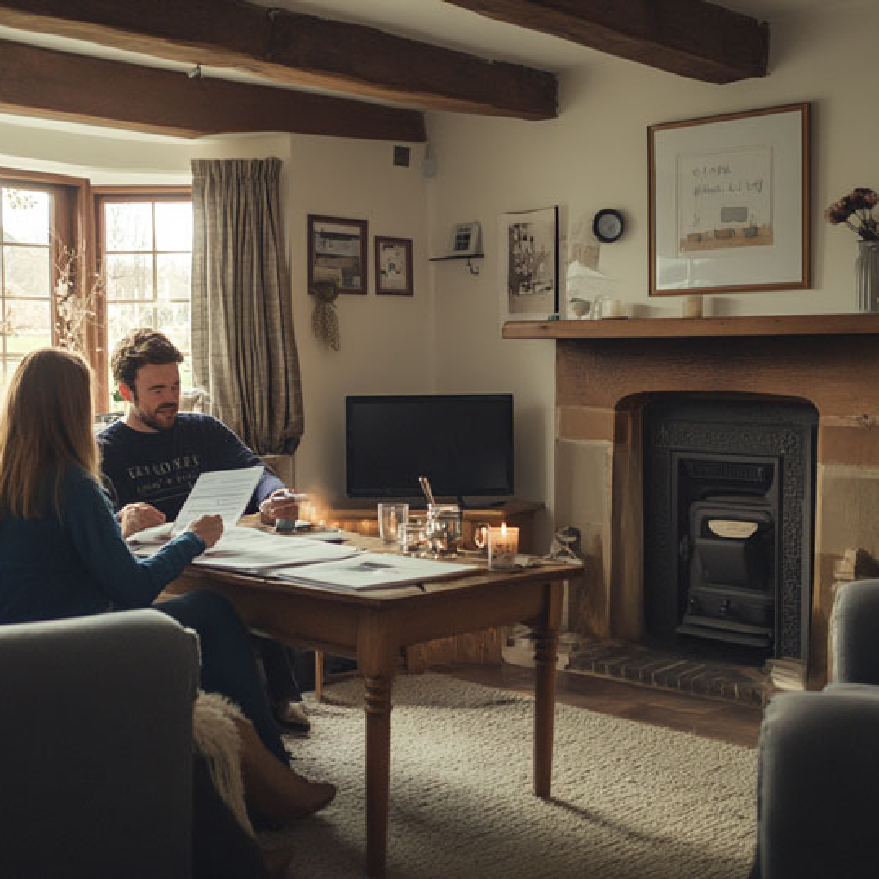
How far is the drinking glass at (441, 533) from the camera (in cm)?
308.2
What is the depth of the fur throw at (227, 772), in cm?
243.9
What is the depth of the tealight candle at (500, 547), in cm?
289.3
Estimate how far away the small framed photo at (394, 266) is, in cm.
546.9
